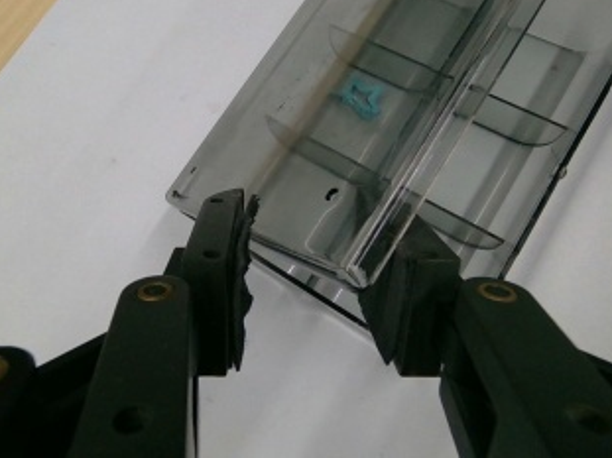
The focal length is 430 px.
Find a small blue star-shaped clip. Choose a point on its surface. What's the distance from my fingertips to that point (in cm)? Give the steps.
Where the fingertips would meet: at (309, 229), depth ≈ 11.2 cm
Small blue star-shaped clip: at (359, 95), depth ≈ 22.8 cm
Forward = object depth − fingertip depth = 22.8 − 11.2 = 11.6 cm
Right of the fingertips ≈ 3.7 cm
Down from the fingertips ≈ -7.0 cm
Straight-line distance = √(forward² + right² + down²) = √(11.6² + 3.7² + (-7.0)²) = 14.0 cm
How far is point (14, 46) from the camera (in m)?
0.308
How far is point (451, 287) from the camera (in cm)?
8.0
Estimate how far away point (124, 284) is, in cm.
22.3
